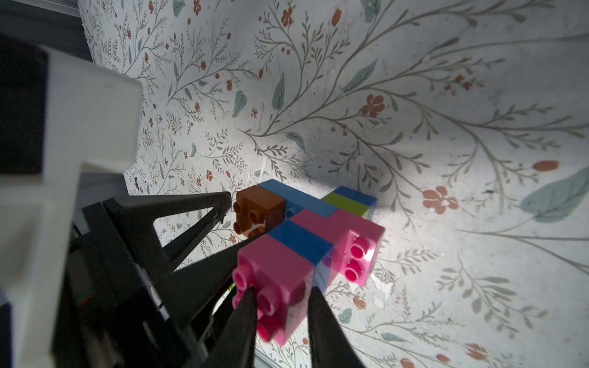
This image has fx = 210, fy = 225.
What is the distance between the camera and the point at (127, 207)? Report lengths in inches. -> 4.6
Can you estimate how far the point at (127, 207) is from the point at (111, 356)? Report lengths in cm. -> 6.9
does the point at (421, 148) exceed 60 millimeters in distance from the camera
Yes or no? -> yes
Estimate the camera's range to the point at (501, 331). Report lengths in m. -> 0.134
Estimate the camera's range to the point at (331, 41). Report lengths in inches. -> 6.3
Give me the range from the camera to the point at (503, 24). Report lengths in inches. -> 4.2
